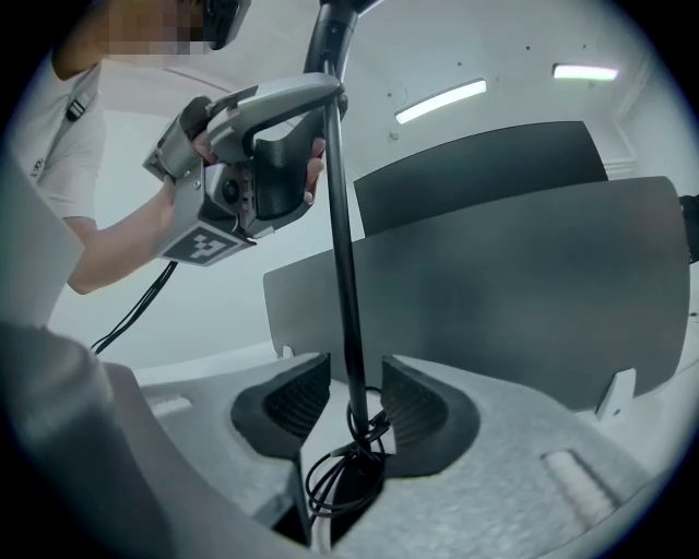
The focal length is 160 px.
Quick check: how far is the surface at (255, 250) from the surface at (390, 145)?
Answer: Approximately 100.4 inches.
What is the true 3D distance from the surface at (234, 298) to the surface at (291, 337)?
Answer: Around 43.0 inches.
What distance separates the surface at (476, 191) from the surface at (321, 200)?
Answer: I'd say 79.9 inches.
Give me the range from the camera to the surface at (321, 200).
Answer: It's roughly 79.2 inches from the lens.
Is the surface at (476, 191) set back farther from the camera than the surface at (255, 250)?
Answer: nope
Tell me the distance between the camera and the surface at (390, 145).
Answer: Roughly 87.6 inches.
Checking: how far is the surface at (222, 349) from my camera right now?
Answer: Approximately 39.9 inches.
